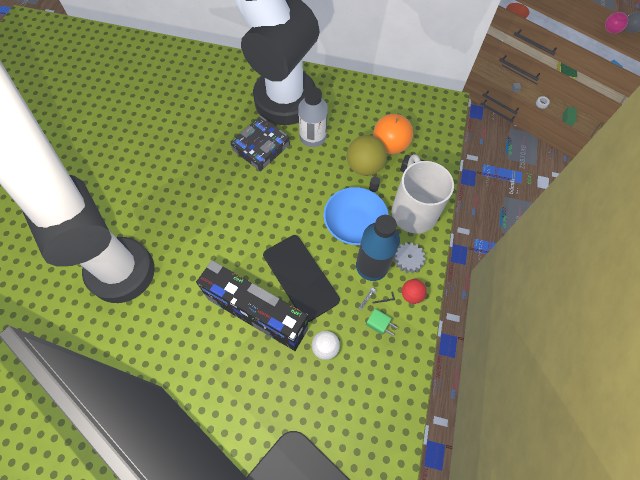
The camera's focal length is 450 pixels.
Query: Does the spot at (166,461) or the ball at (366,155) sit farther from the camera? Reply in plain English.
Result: In terms of distance to the camera, between the spot at (166,461) and the ball at (366,155) the larger belongs to the ball at (366,155).
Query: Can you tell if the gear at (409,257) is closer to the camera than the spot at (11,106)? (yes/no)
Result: No
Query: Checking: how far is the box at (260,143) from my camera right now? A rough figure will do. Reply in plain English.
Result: The camera is separated from the box at (260,143) by 33 inches.
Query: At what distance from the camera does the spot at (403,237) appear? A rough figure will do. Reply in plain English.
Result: Judging by eye, the spot at (403,237) is 31 inches from the camera.
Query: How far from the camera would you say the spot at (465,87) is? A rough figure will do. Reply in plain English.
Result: Seen from the camera, the spot at (465,87) lies at a depth of 79 inches.
